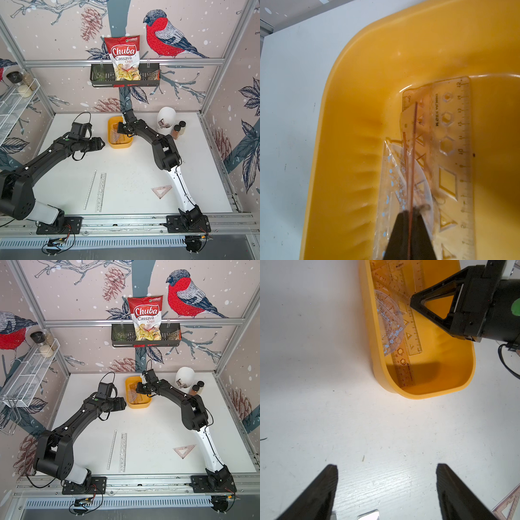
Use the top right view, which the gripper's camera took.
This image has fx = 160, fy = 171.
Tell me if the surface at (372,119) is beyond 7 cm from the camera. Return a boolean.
true
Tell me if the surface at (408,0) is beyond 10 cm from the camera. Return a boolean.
true
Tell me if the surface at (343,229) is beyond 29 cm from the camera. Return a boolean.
false
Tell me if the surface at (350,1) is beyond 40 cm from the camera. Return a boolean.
false
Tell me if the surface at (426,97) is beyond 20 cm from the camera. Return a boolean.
false
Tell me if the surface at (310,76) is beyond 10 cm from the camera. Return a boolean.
true
